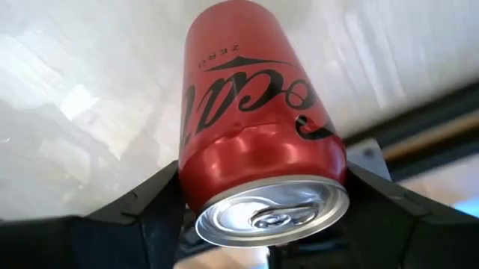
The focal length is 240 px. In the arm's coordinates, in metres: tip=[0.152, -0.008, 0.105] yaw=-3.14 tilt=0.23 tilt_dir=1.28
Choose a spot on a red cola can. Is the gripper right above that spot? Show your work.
Red cola can: pixel (258, 146)
Where the gripper would land: (262, 173)
Gap right in the image ~ -0.003 m
Gap up in the image ~ 0.032 m
Image right, in the arm's axes = (cos(yaw), sin(yaw)) = (cos(-3.14), sin(-3.14)) = (-1.000, -0.002)
Image up, in the arm's axes = (-sin(yaw), cos(yaw)) = (0.002, -1.000)
Move = gap right * image right + gap up * image up = -0.003 * (-1.000, -0.002) + 0.032 * (0.002, -1.000) = (0.003, -0.032) m
Target = tip + move = (0.152, -0.008) + (0.003, -0.032) = (0.155, -0.040) m
Distance to move = sqrt(0.003**2 + (-0.032)**2) = 0.032 m
Lined up (within 0.02 m)? 0.032 >= 0.02, so no
